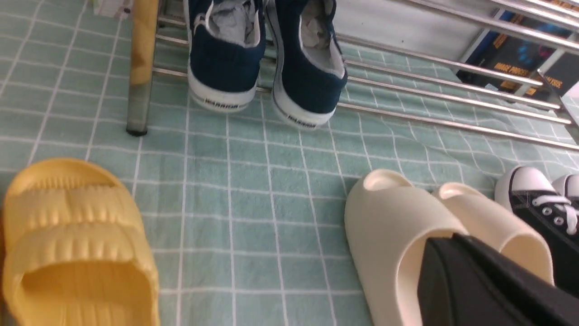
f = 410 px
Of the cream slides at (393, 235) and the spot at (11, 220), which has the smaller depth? spot at (11, 220)
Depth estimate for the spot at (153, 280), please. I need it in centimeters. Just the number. 31.5
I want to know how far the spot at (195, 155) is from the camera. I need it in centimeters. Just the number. 45.5
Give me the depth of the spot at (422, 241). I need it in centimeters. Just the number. 38.9
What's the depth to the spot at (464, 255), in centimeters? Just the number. 10.4
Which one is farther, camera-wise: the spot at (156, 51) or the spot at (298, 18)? spot at (156, 51)
